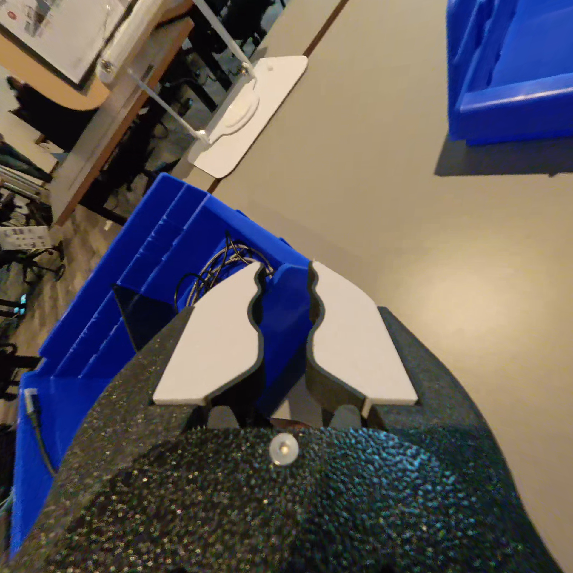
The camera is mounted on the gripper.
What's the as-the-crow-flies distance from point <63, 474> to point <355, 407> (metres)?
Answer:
0.066
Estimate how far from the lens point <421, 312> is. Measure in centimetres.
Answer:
17.9
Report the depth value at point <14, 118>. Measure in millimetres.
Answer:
4656
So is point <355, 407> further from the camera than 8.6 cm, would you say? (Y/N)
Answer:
N
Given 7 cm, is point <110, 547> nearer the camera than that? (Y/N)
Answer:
Y
